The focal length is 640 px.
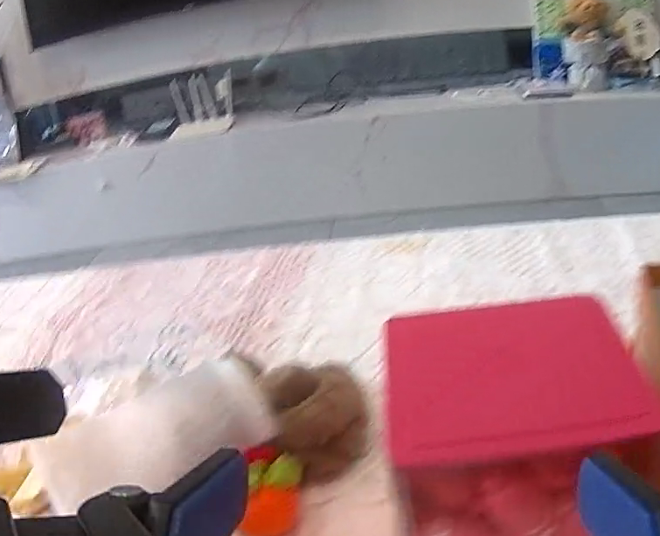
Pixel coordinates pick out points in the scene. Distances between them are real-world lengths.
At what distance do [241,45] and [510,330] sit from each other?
6.147 feet

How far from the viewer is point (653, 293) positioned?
0.348m

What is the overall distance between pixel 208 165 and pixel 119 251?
0.415 m

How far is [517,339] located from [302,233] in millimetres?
1620

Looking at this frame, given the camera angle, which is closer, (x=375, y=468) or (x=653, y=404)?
(x=653, y=404)

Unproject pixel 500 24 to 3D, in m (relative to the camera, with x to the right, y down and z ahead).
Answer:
(0.503, -0.756, 1.867)

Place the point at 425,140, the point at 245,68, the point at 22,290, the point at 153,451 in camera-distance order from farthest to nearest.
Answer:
1. the point at 245,68
2. the point at 425,140
3. the point at 22,290
4. the point at 153,451

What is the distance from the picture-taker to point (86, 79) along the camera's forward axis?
82.46 inches

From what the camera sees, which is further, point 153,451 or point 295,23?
point 295,23

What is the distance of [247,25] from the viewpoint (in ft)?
6.425

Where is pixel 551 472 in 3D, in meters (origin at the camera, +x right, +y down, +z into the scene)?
(0.092, 0.087, 0.257)

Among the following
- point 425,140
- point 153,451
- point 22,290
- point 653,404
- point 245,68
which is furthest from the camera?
point 245,68

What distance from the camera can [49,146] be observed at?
221.3 centimetres

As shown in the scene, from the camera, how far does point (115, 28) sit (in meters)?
1.996

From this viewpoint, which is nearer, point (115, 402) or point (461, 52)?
point (115, 402)

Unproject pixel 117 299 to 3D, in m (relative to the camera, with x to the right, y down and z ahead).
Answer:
(-0.236, 0.032, 0.699)

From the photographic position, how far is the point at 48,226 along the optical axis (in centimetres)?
205.2

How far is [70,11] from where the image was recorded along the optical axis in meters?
1.903

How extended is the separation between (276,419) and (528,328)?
16.7cm

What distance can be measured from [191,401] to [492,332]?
0.188 meters

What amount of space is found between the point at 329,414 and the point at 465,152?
59.61 inches

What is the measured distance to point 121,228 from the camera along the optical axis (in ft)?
6.638

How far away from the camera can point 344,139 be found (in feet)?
6.016
